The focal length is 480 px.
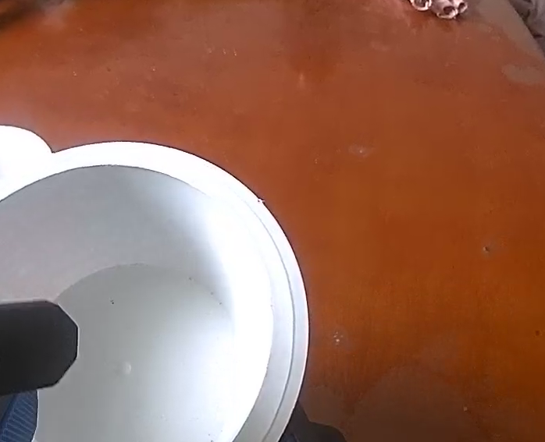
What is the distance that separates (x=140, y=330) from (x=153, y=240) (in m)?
0.028

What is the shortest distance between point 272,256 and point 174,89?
0.250m

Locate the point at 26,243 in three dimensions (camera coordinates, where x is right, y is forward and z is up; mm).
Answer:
(-73, 132, -6)

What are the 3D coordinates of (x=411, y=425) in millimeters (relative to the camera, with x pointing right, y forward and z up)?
(60, 177, -79)

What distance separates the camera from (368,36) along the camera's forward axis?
1.296 feet

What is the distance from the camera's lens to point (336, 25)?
0.408 metres

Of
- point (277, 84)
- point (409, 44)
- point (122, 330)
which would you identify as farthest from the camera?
point (409, 44)

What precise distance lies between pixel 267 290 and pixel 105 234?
0.209 feet

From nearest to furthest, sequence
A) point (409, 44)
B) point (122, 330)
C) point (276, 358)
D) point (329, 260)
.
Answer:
point (276, 358)
point (122, 330)
point (329, 260)
point (409, 44)

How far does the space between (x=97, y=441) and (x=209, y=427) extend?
34 mm

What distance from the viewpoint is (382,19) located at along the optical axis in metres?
0.424

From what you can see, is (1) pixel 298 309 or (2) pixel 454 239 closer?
(1) pixel 298 309

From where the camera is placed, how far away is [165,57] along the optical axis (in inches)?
14.23

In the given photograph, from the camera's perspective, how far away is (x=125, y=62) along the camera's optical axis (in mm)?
357

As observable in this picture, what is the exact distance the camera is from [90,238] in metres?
0.143

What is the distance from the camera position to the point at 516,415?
180 mm

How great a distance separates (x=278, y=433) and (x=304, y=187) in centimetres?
18.5

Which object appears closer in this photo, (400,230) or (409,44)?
(400,230)

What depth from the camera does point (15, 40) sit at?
0.403 meters

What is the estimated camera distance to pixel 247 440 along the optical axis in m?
0.088

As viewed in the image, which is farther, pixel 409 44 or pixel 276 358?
pixel 409 44

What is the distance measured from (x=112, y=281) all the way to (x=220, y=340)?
0.041m

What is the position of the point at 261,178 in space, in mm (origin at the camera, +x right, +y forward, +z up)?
(-6, 267, 23)
